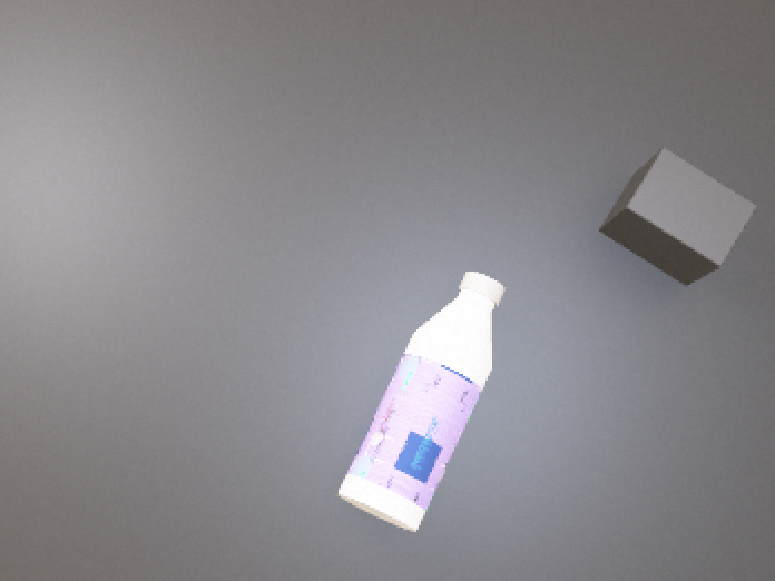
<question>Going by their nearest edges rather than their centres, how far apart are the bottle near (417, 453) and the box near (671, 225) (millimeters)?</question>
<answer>94 millimetres</answer>
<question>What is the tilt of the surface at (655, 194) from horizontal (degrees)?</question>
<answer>0°</answer>
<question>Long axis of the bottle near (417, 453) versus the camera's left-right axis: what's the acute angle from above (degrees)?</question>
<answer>65°</answer>
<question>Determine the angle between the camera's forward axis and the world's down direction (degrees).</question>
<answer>14°</answer>
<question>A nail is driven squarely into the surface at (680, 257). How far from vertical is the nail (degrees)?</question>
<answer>89°</answer>
